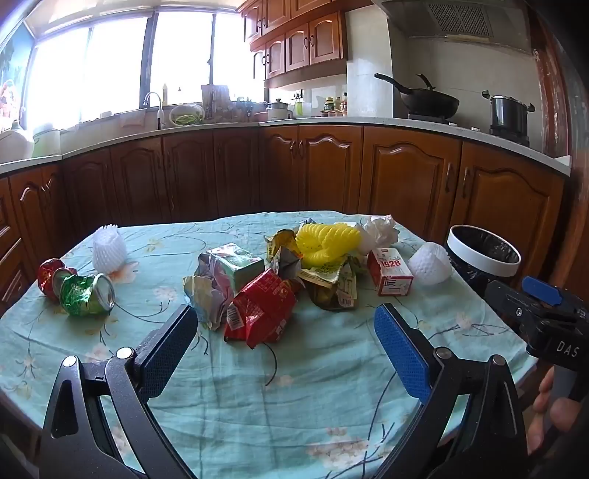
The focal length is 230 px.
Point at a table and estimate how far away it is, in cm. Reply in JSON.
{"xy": [258, 405], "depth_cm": 15.0}
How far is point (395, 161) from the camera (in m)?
0.824
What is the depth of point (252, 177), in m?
1.669
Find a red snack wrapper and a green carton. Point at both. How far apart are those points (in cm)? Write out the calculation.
Red snack wrapper: pixel (263, 313), depth ≈ 20.7 cm
Green carton: pixel (239, 265), depth ≈ 28.8 cm
Gap across the image ≈ 5.3 cm
Depth gap = 28.8 - 20.7 = 8.1 cm
Distance = sqrt(gap across the image^2 + depth gap^2) = sqrt(5.3^2 + 8.1^2) = 9.7 cm
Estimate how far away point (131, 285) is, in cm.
29.1
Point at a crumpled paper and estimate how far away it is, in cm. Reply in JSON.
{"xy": [206, 291], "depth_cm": 22.7}
